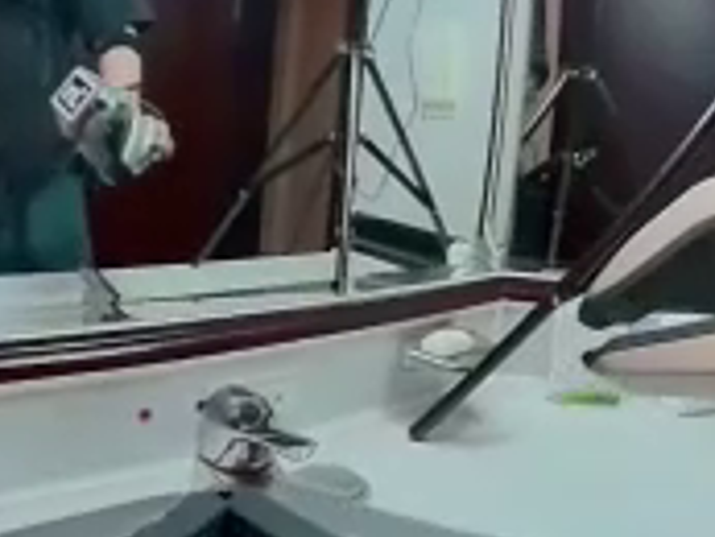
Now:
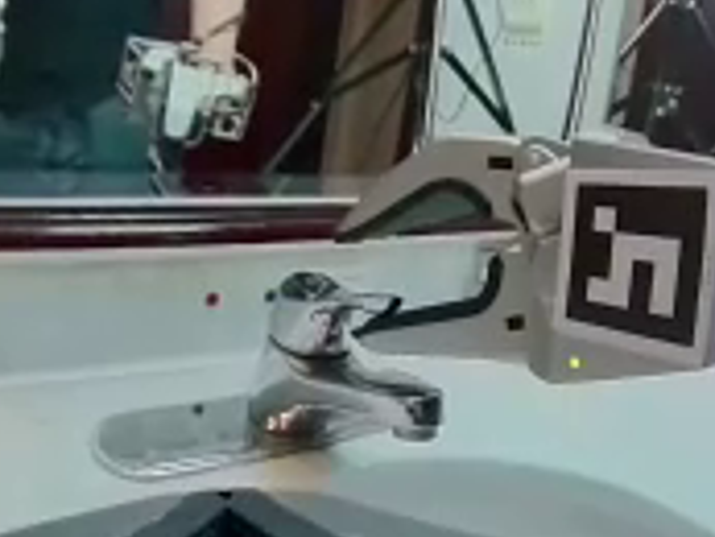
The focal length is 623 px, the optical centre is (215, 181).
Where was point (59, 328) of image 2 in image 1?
[3, 453]
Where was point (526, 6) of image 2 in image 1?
[439, 83]
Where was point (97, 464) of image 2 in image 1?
out of view
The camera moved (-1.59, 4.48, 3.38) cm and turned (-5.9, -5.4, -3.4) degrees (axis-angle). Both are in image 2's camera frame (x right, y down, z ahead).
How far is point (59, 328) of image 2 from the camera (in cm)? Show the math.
Match in image 1: (3, 453)
Lens distortion: too large to triangulate
Depth by eye ≈ 43.6 cm
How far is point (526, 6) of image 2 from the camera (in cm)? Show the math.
Match in image 1: (439, 83)
Lens distortion: too large to triangulate
Depth by eye ≈ 100.3 cm
